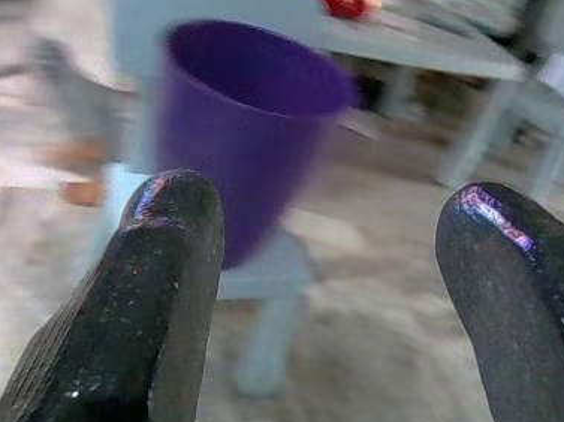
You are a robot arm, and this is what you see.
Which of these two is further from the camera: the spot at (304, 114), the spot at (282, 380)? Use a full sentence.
Between the spot at (282, 380) and the spot at (304, 114), the one that lies farther from the camera is the spot at (282, 380).

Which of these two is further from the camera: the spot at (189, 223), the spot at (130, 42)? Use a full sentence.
Between the spot at (130, 42) and the spot at (189, 223), the one that lies farther from the camera is the spot at (130, 42).

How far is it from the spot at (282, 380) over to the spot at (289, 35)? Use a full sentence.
The vector from the spot at (282, 380) to the spot at (289, 35) has a length of 61.1 centimeters.

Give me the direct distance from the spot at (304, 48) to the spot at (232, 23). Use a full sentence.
The segment joining the spot at (304, 48) and the spot at (232, 23) has a length of 11.2 centimeters.

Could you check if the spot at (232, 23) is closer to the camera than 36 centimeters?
No.

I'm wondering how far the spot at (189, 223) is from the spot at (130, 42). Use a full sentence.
The spot at (189, 223) lies at a distance from the spot at (130, 42) of about 88.8 centimeters.

